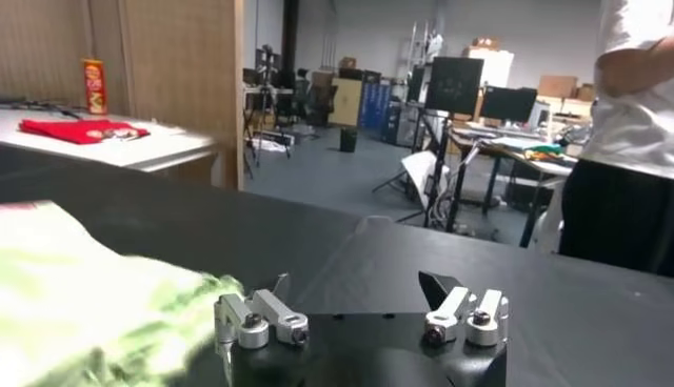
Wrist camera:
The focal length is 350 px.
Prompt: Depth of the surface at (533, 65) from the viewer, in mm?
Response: 6713 mm

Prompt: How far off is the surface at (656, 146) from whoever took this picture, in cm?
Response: 72.5 cm

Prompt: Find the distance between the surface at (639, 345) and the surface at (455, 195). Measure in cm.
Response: 189.8 cm

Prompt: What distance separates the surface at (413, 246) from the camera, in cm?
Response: 55.1 cm

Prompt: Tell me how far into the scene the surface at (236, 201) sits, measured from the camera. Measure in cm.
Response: 65.1 cm

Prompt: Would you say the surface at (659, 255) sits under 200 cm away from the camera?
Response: yes

